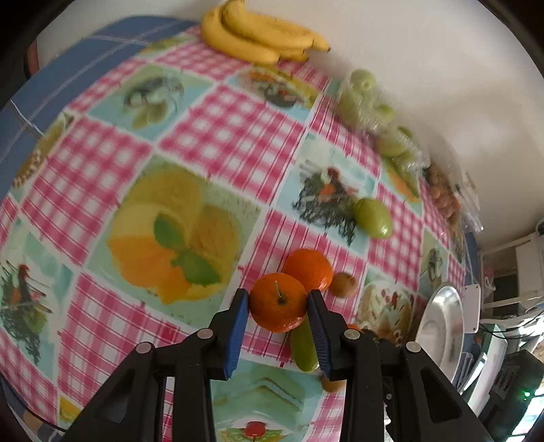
farther from lens, the orange mandarin at x=279, y=301 or the small brown fruit at x=343, y=285 - The small brown fruit.
pixel x=424, y=115/pixel x=222, y=196 farther from lens - Pixel x=424, y=115.
Euclidean distance the small brown fruit at x=343, y=285 to the orange mandarin at x=279, y=301 - 8.8 centimetres.
camera-to-pixel x=132, y=181 distance - 14.4 centimetres.
pixel x=158, y=202 camera range - 15.1 centimetres.
